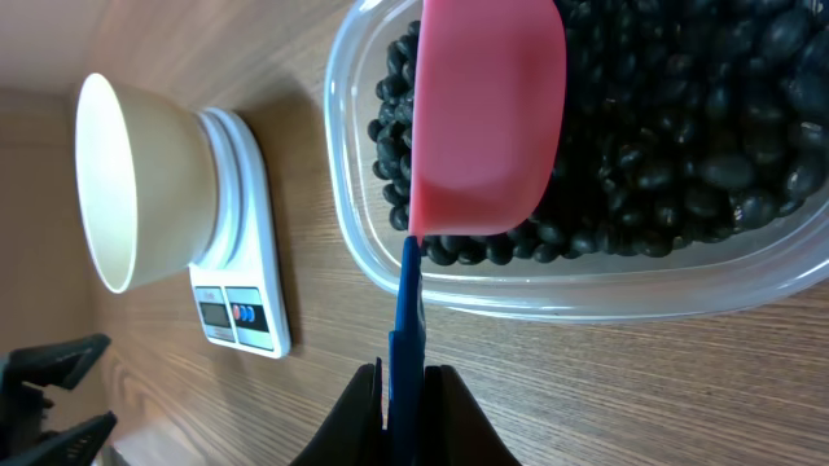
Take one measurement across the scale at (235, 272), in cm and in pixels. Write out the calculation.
True size ≈ 21.4 cm
Opposite edges: (210, 108), (246, 350)
Size in the image = sqrt((246 - 210)^2 + (350 - 108)^2) = 245 px
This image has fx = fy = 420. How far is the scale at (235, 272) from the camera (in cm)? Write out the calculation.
Depth = focal length * true size / size in the image = 420 * 21.4 / 245 = 36.7 cm
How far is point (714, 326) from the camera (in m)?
0.15
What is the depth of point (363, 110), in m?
0.17
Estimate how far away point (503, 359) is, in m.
0.21
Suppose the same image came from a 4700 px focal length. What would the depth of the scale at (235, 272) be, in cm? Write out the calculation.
Depth = focal length * true size / size in the image = 4700 * 21.4 / 245 = 410.5 cm
